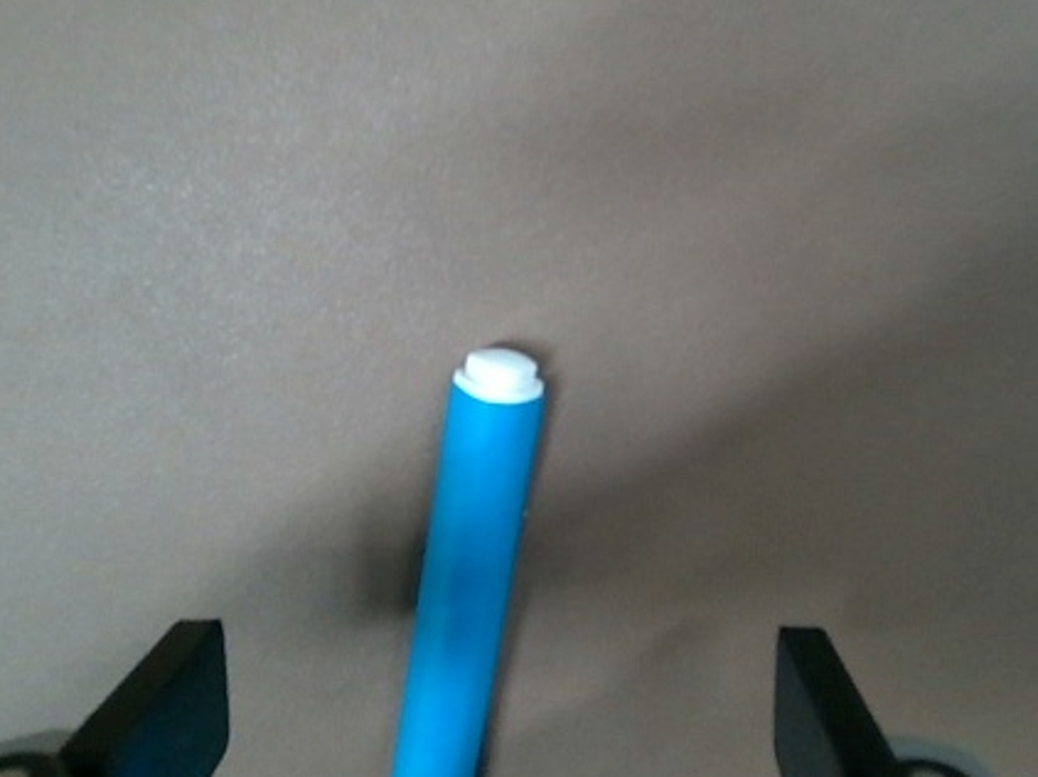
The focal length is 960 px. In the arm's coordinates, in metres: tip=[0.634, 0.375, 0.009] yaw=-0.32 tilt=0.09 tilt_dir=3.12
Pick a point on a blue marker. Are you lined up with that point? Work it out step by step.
Blue marker: at (495, 399)
Spot straight below the gripper: (522, 611)
Error right in the image ~ -0.002 m
Error up in the image ~ 0.045 m
Image right, in the arm's axes = (cos(yaw), sin(yaw)) = (cos(-0.32), sin(-0.32)) = (0.949, -0.315)
Image up, in the arm's axes = (-sin(yaw), cos(yaw)) = (0.315, 0.949)
Move = error right * image right + error up * image up = -0.002 * (0.949, -0.315) + 0.045 * (0.315, 0.949) = (0.012, 0.043) m
Target = tip + move = (0.634, 0.375) + (0.012, 0.043) = (0.646, 0.418) m
Distance to move = sqrt(0.012**2 + 0.043**2) = 0.045 m
Lined up (within 0.02 m)? 0.045 >= 0.02, so no
